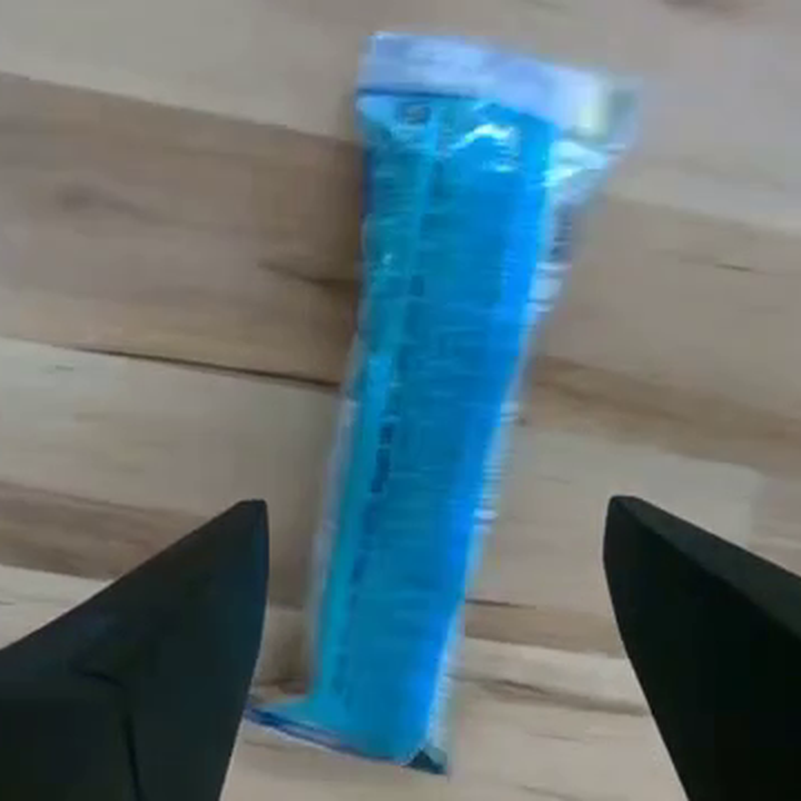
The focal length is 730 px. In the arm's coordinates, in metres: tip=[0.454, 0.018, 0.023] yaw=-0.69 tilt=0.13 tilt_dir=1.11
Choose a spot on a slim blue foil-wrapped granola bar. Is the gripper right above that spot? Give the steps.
Slim blue foil-wrapped granola bar: pixel (452, 401)
Where the gripper would land: (433, 497)
Error right in the image ≈ 0.002 m
Error up in the image ≈ 0.016 m
Image right, in the arm's axes = (cos(yaw), sin(yaw)) = (cos(-0.69), sin(-0.69)) = (0.771, -0.637)
Image up, in the arm's axes = (-sin(yaw), cos(yaw)) = (0.637, 0.771)
Move = error right × image right + error up × image up = 0.002 × (0.771, -0.637) + 0.016 × (0.637, 0.771) = (0.012, 0.011) m
New position = tip + move = (0.454, 0.018) + (0.012, 0.011) = (0.466, 0.029) m
Length of the move = √(0.012² + 0.011²) = 0.016 m
Lined up (within 0.02 m)? 0.016 < 0.02, so yes
